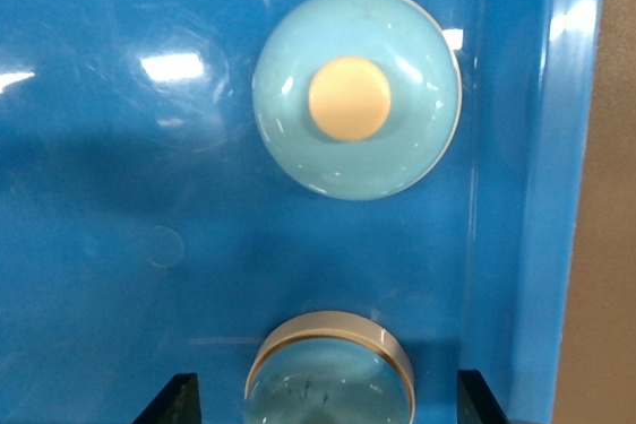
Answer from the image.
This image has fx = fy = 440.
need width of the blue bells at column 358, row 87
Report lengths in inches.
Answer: Approximately 2.2 inches
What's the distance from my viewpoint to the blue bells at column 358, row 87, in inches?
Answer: Approximately 4.1 inches
